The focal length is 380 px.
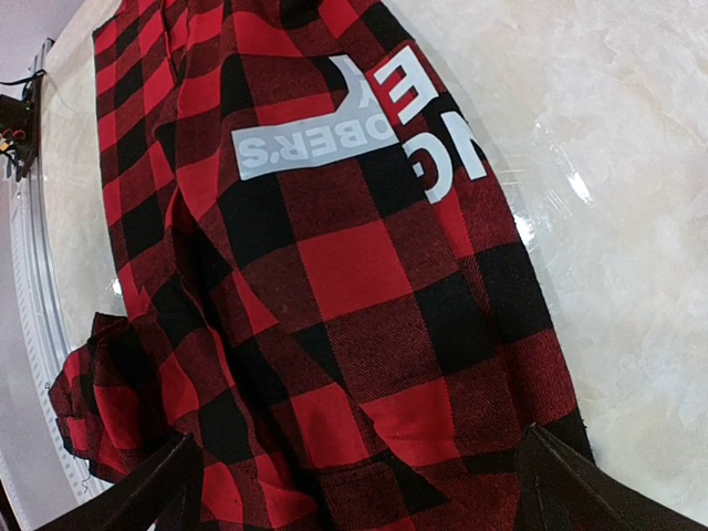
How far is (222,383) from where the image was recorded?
0.592ft

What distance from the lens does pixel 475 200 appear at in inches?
5.95

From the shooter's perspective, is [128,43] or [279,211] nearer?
[279,211]

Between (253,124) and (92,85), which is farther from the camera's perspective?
(92,85)

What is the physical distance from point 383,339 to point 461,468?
0.195 feet

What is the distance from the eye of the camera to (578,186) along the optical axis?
0.498ft

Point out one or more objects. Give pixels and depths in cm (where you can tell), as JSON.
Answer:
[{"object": "pale grey band", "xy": [315, 146]}, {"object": "larger white letters", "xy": [462, 142], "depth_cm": 15.6}, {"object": "plaid shirt", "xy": [365, 277], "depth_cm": 15.6}]

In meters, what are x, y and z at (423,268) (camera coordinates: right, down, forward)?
(0.027, 0.002, 0.153)

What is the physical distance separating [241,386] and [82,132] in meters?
0.327

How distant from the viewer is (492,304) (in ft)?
0.468

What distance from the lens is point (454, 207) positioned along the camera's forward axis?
155 mm

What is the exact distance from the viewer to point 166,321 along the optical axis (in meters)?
0.204

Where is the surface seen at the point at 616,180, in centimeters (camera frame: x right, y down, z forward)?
(12.2, -3.9, 14.5)

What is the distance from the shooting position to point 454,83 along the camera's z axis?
177 millimetres

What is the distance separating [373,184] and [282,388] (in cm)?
11.3

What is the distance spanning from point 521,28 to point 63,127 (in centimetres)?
47.2

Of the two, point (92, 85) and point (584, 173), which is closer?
point (584, 173)

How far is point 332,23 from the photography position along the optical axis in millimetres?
199
